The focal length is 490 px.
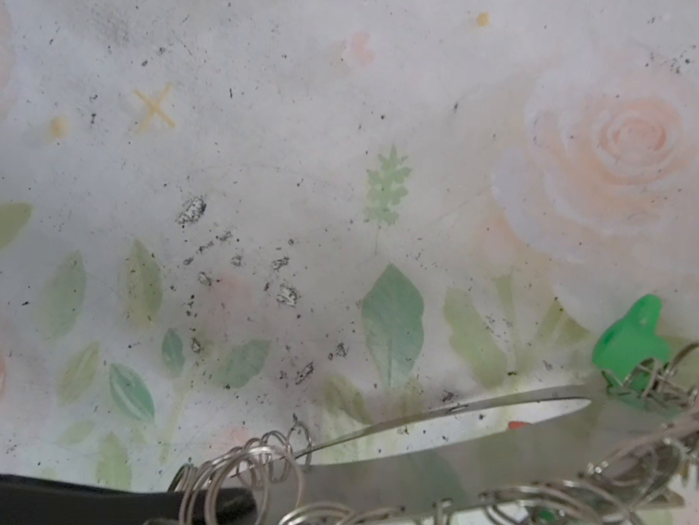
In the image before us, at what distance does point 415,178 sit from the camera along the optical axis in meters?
0.233

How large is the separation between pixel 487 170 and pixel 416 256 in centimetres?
4.9

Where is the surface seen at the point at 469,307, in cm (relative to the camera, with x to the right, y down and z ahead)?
(5.5, 2.0, 21.3)

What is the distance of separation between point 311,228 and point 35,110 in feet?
0.618

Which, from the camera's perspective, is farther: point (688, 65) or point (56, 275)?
point (56, 275)

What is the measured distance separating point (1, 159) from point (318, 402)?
239 millimetres

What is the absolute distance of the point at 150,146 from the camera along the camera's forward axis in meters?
0.294

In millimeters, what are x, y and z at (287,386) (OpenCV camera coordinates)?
(-28, 58, 241)

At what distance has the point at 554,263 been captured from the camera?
0.662ft

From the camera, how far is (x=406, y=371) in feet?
0.719

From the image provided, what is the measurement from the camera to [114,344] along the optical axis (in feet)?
0.927

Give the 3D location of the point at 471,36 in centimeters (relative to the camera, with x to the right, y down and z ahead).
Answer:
(5.9, -9.7, 23.5)

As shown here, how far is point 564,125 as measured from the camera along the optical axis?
0.210 m

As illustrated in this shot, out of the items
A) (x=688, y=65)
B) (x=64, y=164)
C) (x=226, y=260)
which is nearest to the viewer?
(x=688, y=65)

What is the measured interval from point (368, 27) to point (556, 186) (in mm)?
119

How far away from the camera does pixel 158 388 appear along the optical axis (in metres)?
0.268

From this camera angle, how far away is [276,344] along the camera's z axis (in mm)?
246

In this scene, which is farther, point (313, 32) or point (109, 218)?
point (109, 218)

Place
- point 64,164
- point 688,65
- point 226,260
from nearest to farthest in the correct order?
point 688,65
point 226,260
point 64,164

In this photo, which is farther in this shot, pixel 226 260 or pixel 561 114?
pixel 226 260

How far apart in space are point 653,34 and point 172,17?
0.244 metres

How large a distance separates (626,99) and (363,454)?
0.187 metres

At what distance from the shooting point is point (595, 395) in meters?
0.186
